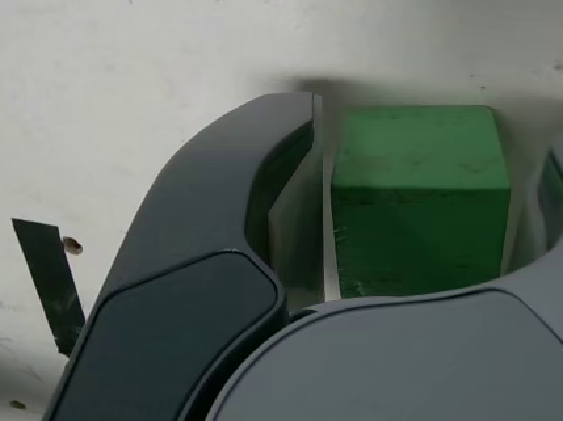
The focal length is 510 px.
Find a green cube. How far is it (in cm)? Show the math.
Position in the image: (419, 188)
Edges: (333, 203), (510, 195)
Span in the image = sqrt((510 - 333)^2 + (203 - 195)^2) = 177 px
True span: about 3.7 cm
Distance from the camera = focal length * true span / span in the image = 510 * 3.7 / 177 = 10.7 cm
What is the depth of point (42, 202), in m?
0.191
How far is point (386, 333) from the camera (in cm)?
6.0
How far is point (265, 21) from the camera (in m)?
0.136
